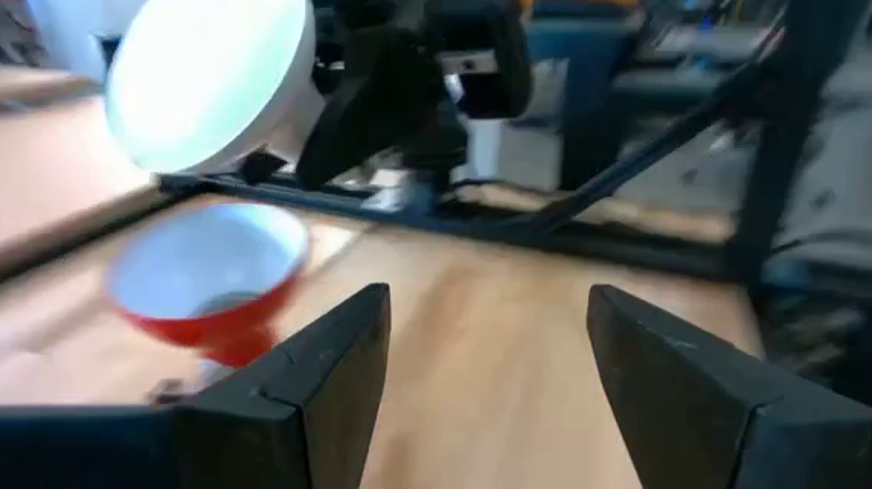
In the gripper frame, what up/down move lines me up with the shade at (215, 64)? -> Up 4.7 centimetres.
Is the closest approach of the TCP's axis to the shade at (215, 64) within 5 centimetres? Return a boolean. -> False
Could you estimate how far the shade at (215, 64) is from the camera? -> 18.6 centimetres.
